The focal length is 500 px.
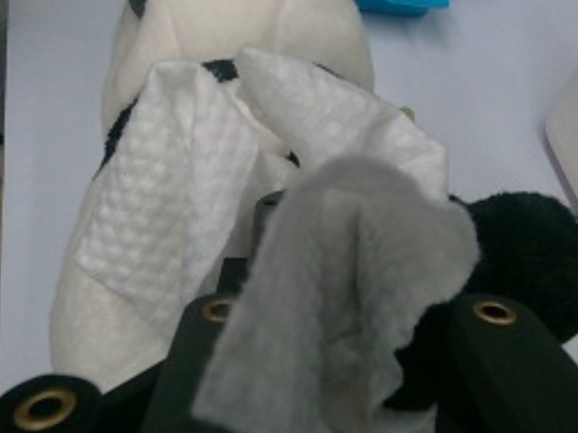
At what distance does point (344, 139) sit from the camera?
103mm

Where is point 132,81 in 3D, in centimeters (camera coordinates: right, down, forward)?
(-5.6, -4.9, 17.7)

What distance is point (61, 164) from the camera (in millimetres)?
276

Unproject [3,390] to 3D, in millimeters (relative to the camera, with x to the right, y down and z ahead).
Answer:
(-122, 74, 213)

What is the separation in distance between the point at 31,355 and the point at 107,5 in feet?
0.814

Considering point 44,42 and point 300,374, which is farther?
point 44,42

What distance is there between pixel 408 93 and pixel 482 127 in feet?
0.178

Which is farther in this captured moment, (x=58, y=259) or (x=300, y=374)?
(x=58, y=259)

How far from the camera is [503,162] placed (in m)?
0.323

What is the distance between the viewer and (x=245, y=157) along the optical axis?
0.323 ft

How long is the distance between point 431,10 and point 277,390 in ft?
1.310

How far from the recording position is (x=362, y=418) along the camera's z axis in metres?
0.080

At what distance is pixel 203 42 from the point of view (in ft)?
0.545

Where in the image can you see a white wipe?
(298, 263)

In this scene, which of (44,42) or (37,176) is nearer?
(37,176)

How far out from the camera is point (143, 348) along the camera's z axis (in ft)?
0.363

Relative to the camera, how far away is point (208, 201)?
95 mm
